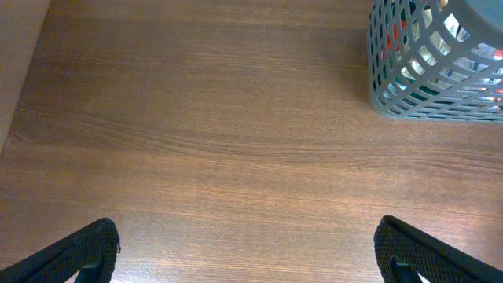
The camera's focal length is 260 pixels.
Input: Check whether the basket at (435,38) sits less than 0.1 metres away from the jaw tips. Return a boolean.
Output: False
